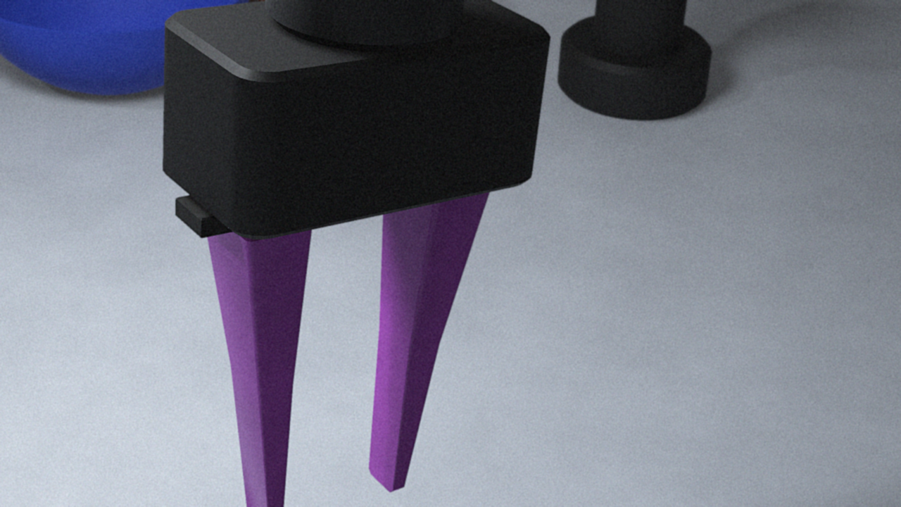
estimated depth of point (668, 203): 836 millimetres
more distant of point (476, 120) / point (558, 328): point (558, 328)
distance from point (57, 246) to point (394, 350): 353 millimetres
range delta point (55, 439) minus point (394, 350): 168 millimetres
